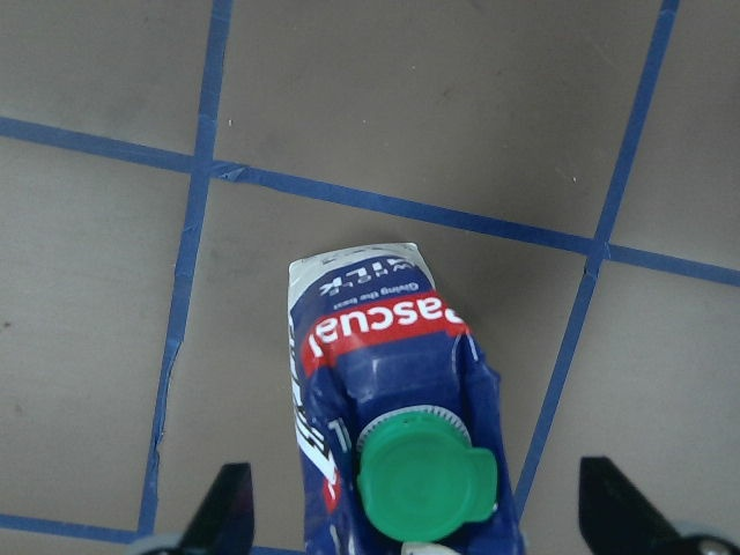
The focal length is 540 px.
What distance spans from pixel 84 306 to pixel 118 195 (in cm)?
6.8

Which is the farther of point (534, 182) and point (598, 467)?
point (534, 182)

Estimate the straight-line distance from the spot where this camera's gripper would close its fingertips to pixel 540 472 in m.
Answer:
0.237

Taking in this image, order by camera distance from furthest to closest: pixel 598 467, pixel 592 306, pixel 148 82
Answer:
1. pixel 592 306
2. pixel 148 82
3. pixel 598 467

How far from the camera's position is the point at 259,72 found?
286 millimetres

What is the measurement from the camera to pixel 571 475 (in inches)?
14.35

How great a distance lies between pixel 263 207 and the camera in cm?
30.3

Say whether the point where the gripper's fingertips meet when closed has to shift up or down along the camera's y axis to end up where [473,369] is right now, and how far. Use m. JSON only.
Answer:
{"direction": "up", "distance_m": 0.033}

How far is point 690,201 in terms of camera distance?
325 millimetres

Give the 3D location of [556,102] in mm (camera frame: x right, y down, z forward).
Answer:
(104, -99, 304)

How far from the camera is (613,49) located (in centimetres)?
30.0

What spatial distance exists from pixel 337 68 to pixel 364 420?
209mm

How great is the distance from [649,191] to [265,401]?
0.265m

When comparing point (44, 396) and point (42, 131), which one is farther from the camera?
point (44, 396)

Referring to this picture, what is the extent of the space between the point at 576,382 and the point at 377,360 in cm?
24.4

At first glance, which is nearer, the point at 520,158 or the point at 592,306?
the point at 520,158

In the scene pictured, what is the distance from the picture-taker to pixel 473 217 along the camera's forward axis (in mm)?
315

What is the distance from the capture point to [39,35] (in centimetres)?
27.2

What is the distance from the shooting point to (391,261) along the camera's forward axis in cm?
18.7

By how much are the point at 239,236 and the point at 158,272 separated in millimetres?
51

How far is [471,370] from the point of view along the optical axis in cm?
14.6

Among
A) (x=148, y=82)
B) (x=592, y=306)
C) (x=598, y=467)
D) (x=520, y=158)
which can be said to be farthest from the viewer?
(x=592, y=306)

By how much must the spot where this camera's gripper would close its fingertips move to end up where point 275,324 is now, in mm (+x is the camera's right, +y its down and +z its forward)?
(-69, -30, 160)

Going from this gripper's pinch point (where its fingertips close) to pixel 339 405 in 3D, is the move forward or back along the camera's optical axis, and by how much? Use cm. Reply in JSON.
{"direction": "back", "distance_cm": 1.9}

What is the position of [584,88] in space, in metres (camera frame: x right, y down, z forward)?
(0.120, -0.107, 0.303)

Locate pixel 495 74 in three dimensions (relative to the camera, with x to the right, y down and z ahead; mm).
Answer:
(68, -112, 297)

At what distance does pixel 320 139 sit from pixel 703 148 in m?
0.226
